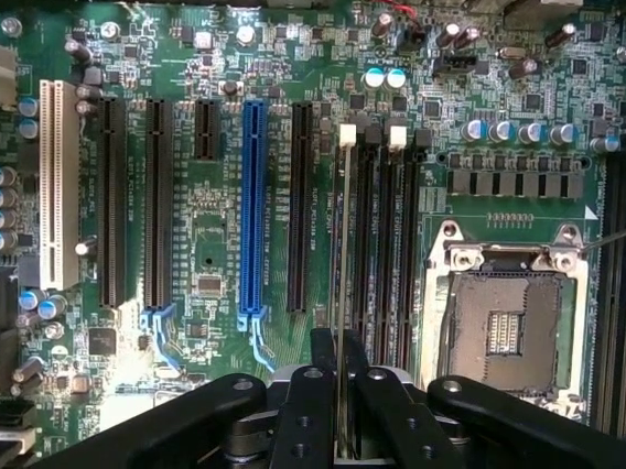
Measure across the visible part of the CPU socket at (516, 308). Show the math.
Physical size ≈ 7.7 cm
Edges: (424, 303), (586, 313)
Size in pixels = √((586 - 424)² + (313 - 303)²) = 162 px
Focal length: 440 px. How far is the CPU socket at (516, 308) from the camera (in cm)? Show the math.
Depth = focal length × physical size / size in pixels = 440 × 7.7 / 162 = 20.9 cm
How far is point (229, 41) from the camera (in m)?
0.19
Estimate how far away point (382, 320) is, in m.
0.20
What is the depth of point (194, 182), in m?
0.19
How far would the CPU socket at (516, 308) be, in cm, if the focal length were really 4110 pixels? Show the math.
Depth = focal length × physical size / size in pixels = 4110 × 7.7 / 162 = 195.4 cm
